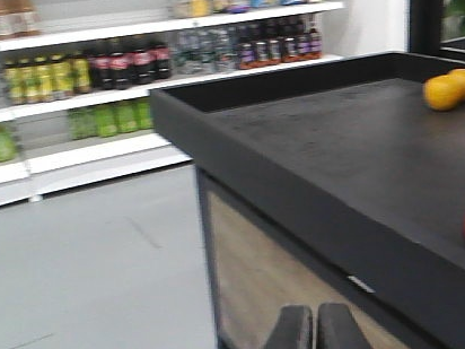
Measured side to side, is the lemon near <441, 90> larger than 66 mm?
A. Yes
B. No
A.
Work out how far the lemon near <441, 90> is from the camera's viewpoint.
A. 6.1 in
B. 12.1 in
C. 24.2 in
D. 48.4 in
D.
